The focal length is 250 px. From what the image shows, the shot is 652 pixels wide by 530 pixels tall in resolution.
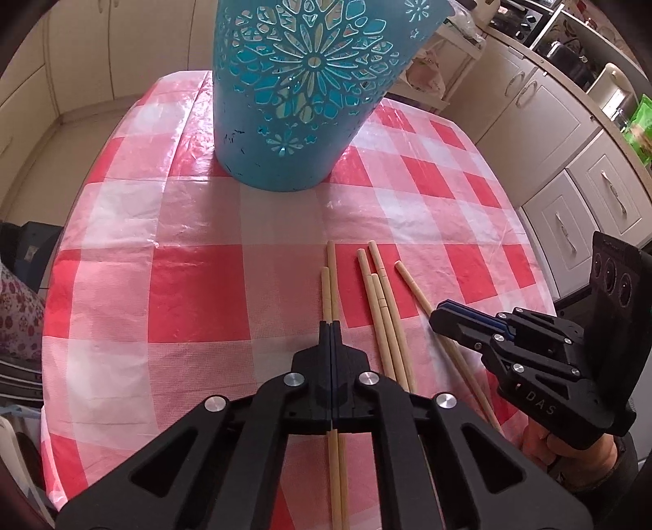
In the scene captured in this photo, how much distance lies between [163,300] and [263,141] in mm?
104

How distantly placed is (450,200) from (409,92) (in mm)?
708

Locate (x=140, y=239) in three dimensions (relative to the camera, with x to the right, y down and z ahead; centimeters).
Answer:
(-11.0, -1.6, 12.1)

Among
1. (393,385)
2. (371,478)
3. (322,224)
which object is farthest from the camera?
(322,224)

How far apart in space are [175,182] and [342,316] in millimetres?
143

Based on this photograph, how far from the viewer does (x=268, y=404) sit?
68mm

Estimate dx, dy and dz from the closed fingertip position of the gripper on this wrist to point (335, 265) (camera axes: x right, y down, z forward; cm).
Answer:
(0.7, -3.5, 2.6)

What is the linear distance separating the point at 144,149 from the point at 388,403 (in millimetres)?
226

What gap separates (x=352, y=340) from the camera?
0.455 ft

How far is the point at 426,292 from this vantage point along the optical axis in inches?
6.78

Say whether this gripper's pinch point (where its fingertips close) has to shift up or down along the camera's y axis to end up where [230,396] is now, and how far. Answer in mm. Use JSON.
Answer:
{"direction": "down", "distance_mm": 28}

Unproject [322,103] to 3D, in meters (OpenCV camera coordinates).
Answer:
(-0.001, -0.081, 0.107)

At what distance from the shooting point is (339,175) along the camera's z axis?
0.199m

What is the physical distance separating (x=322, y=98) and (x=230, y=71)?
51 mm

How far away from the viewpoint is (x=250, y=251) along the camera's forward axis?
14.3 centimetres

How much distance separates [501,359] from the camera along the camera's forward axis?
0.348ft

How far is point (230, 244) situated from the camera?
0.461ft

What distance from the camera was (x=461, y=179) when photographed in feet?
0.894

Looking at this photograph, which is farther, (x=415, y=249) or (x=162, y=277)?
(x=415, y=249)

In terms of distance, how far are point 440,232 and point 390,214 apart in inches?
2.09

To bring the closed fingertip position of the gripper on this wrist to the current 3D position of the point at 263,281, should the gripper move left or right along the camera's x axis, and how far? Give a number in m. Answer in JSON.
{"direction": "left", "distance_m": 0.034}

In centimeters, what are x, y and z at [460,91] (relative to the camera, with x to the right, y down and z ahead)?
(59.5, -76.3, 77.9)

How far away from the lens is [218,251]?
13.6 cm

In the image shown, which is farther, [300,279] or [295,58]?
[300,279]

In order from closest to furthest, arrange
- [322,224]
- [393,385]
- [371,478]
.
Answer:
[393,385]
[371,478]
[322,224]

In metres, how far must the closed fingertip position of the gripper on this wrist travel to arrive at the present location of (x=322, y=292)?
0.024

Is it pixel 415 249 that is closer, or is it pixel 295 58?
pixel 295 58
